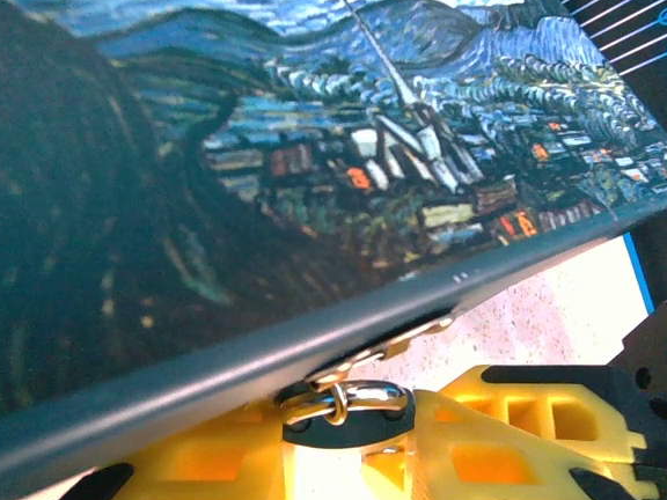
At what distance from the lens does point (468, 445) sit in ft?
0.226

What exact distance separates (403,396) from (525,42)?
7.3 centimetres

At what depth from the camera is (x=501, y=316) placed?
0.284 meters

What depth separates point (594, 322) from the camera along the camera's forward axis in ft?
1.247

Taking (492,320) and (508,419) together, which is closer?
(508,419)

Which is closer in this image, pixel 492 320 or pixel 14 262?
pixel 14 262

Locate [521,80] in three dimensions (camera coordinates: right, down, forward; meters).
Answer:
(0.035, -0.032, 0.083)

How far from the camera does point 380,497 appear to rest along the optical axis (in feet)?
0.398

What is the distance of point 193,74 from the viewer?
0.184 feet

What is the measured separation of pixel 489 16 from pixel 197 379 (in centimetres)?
8.5

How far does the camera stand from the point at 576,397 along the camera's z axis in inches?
4.51

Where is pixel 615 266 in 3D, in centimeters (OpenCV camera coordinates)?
(28.7, 1.7, 44.8)

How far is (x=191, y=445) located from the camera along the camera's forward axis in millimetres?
71

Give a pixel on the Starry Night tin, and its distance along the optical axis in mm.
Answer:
(321, 149), 61 mm

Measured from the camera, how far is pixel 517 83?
0.271ft

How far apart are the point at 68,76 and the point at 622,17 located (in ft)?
2.072

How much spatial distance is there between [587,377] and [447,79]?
90 millimetres

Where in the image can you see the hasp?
(378, 346)

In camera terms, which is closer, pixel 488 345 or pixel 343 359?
pixel 343 359
